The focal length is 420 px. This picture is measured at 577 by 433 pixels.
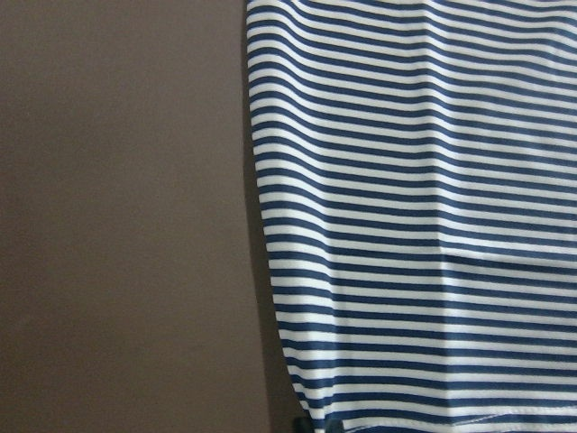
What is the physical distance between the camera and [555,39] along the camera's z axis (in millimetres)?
222

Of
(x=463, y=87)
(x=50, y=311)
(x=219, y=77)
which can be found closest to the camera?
(x=50, y=311)

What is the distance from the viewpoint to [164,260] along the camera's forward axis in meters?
0.169

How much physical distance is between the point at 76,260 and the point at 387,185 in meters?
0.135

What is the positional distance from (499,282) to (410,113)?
8.9 centimetres

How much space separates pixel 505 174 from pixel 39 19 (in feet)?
0.727

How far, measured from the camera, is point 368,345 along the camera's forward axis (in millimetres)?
176

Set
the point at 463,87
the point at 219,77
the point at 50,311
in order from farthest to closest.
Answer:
the point at 463,87
the point at 219,77
the point at 50,311

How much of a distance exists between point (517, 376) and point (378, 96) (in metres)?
0.142

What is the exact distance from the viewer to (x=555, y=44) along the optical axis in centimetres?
22.1

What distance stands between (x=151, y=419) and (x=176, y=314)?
4.0 centimetres

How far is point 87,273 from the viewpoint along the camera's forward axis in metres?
0.164

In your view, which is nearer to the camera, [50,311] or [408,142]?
[50,311]

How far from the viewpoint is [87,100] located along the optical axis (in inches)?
6.81

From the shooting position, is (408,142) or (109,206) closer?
(109,206)

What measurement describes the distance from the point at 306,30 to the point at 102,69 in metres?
0.093

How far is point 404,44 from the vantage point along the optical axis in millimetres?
207

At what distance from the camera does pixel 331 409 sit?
16.7 cm

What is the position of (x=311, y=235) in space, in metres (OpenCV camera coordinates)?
(0.010, 0.007, 0.178)

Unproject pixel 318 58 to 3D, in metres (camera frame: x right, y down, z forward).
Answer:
(0.014, -0.076, 0.199)

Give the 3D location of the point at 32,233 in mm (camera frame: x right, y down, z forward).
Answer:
(-100, 6, 164)

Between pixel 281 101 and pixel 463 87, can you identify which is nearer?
pixel 281 101

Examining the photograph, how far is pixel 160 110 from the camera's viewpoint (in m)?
0.177
